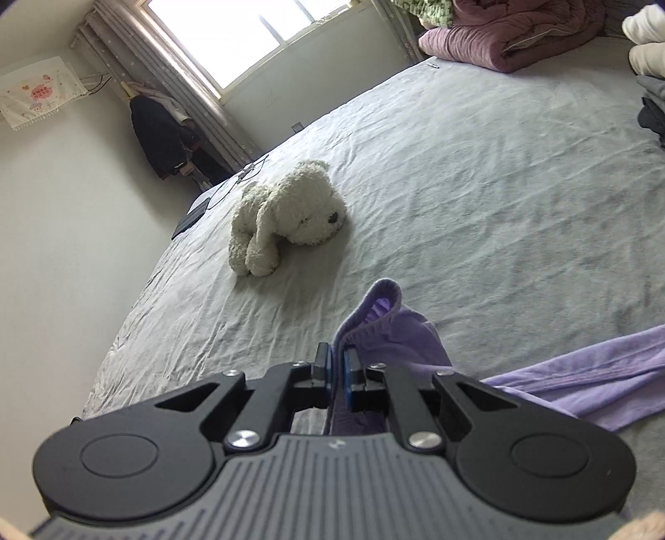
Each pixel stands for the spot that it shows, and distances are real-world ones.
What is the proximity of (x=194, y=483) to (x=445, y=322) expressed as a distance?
0.871 ft

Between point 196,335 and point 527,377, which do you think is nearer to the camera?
point 527,377

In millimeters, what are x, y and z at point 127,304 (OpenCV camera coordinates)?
(-1288, 175, 1615)

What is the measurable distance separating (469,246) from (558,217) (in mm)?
108

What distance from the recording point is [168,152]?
6.633 feet

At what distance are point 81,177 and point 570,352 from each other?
2.408 metres

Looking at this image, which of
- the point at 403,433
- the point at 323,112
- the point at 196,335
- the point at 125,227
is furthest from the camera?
the point at 323,112

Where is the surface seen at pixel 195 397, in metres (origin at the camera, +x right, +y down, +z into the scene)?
(-0.039, 0.034, 0.076)

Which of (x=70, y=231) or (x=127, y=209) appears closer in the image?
(x=70, y=231)

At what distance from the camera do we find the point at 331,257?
0.462m

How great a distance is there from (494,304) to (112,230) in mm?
2168

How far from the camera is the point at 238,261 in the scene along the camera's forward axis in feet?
1.895

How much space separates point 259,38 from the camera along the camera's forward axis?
1886 mm

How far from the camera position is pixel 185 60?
6.138 feet

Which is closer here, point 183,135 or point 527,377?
point 527,377

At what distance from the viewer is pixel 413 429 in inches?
2.39

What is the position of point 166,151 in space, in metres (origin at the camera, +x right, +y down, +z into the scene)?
(-1.304, -0.970, 2.017)

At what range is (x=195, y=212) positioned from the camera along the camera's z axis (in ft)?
4.833

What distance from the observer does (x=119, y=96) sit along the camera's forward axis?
1860 millimetres

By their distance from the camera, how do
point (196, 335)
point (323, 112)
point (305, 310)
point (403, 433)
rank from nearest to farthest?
1. point (403, 433)
2. point (305, 310)
3. point (196, 335)
4. point (323, 112)

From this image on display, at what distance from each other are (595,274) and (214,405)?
291 mm

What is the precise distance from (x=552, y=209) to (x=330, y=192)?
1.101 feet

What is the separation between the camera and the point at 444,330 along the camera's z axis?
0.887 ft
